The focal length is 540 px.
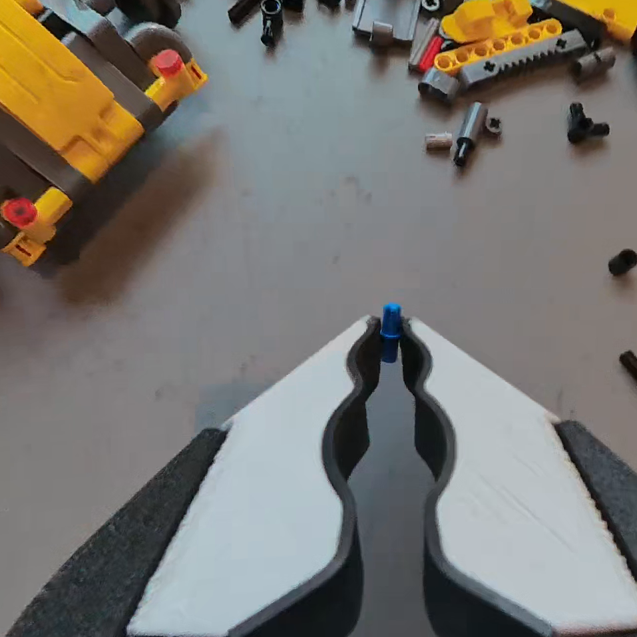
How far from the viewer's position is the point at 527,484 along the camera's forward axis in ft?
0.255

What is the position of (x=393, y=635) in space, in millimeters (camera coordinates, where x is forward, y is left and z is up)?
(157, -24, -101)

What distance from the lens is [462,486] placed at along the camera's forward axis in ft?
0.258

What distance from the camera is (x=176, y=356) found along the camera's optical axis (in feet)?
0.618

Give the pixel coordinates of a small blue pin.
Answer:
(390, 331)

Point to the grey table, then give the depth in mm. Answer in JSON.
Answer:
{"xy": [309, 222], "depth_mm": 202}

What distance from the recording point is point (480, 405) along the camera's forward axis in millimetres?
97

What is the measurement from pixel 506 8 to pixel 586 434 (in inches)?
7.63

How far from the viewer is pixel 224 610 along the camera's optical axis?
0.064 metres

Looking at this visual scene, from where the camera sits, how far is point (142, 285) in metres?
0.197

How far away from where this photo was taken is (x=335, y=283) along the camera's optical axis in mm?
194

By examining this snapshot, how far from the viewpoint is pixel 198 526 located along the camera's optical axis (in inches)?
3.02

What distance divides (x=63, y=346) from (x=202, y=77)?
0.102 metres

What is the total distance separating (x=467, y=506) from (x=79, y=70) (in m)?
0.164

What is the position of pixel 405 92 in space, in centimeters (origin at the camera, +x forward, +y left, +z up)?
(21.8, -3.6, 8.6)
